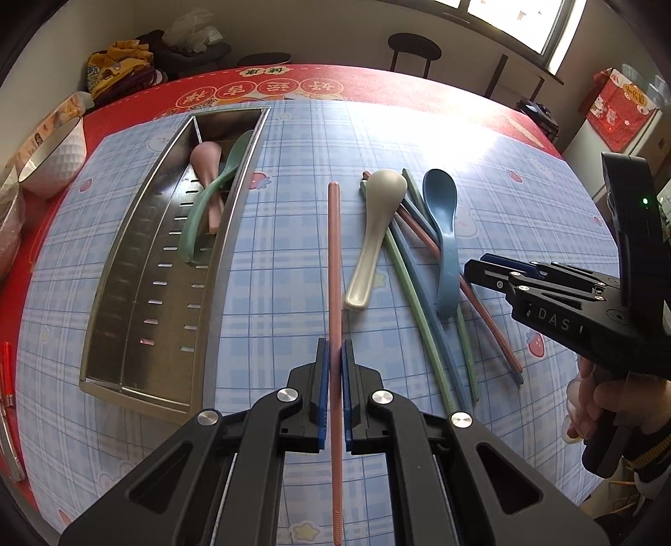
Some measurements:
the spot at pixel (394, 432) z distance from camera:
64mm.
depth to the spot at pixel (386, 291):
185mm.
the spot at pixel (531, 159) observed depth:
331mm.
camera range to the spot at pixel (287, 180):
226mm.
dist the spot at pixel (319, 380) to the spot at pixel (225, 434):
39mm.
